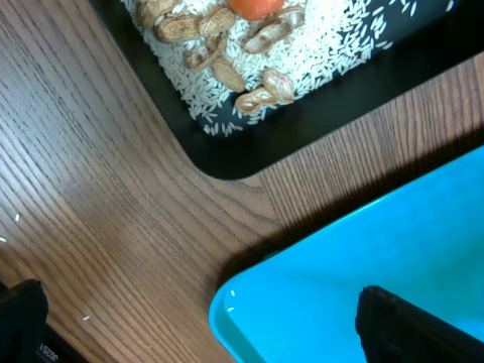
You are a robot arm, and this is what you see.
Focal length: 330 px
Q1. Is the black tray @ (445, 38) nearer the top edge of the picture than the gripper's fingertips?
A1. yes

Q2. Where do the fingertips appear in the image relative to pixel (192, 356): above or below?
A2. above

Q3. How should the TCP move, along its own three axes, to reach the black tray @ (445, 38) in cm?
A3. right 12.7 centimetres, then up 6.5 centimetres, then forward 11.5 centimetres

